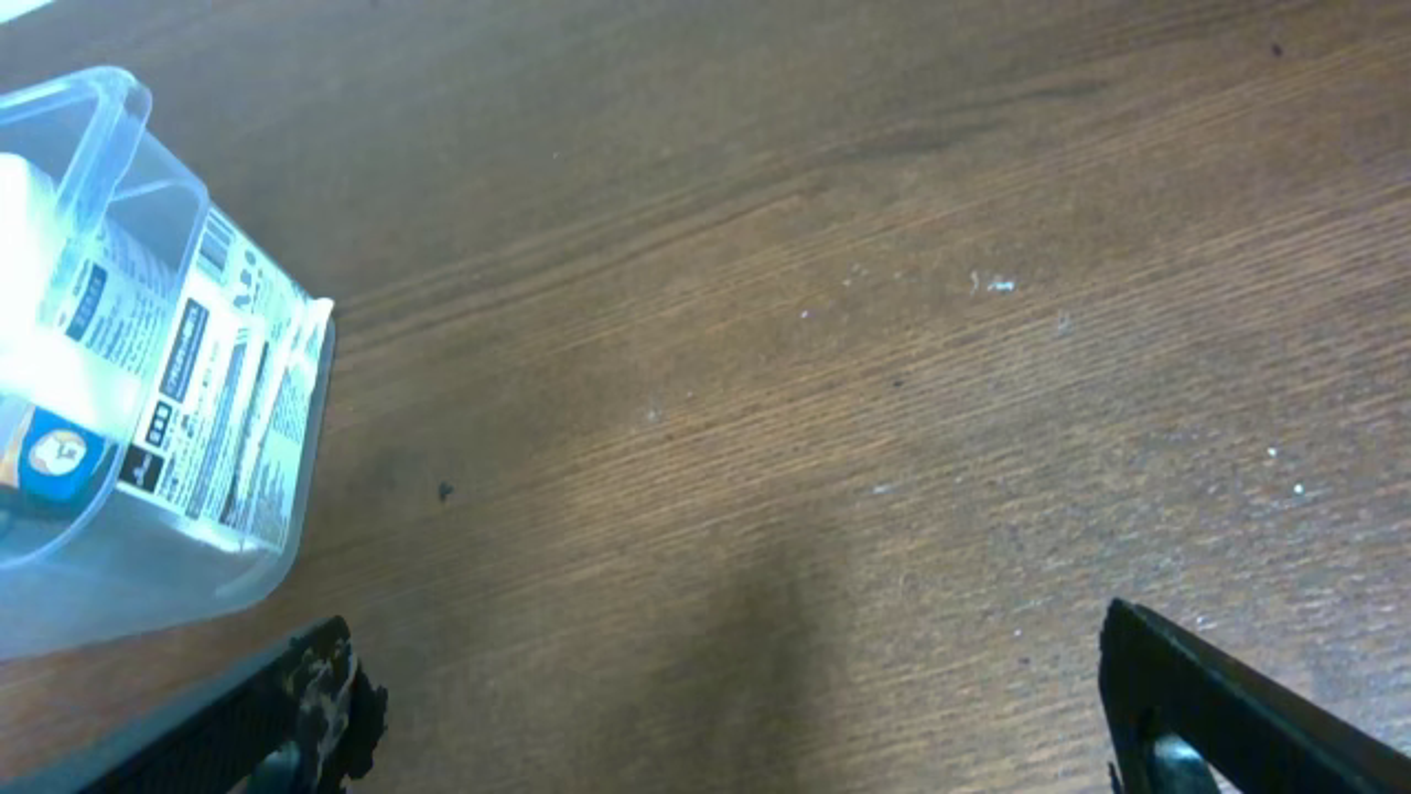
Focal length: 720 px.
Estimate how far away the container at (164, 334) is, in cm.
19.7
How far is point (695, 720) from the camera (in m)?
0.173
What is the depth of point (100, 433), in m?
0.159
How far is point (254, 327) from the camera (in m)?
0.216
